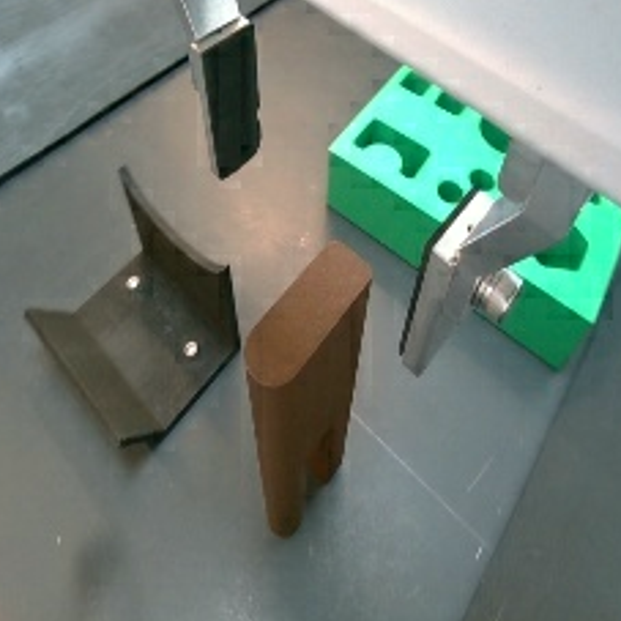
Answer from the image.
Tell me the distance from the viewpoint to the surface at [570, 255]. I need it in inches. Depth: 13.9 inches.
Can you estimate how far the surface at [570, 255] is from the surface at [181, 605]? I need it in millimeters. About 350 millimeters.
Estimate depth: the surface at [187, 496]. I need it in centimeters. 28.6 centimeters, roughly.
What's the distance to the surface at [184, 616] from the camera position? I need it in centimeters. The depth is 25.2 centimeters.
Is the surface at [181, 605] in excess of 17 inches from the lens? Nope
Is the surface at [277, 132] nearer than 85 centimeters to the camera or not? Yep
